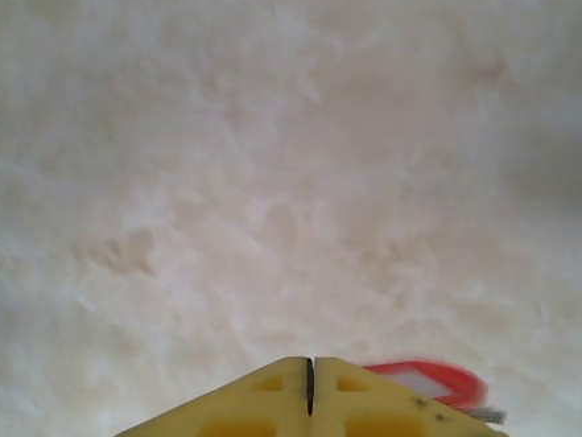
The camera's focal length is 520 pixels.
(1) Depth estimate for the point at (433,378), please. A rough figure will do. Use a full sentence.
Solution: From the lens, the point at (433,378) is about 0.21 meters away.
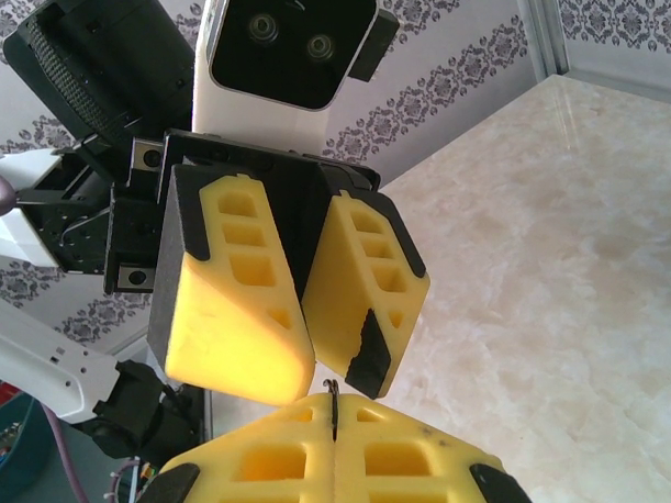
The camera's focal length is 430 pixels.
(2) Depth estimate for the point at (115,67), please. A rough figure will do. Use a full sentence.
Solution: From the lens, the point at (115,67) is about 0.18 meters away.
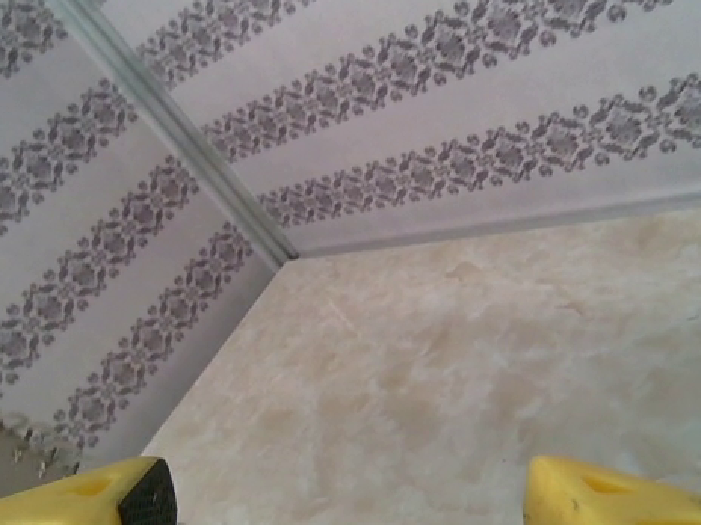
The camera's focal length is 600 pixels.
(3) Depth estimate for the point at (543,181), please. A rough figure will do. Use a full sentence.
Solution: From the lens, the point at (543,181) is about 0.63 meters away.
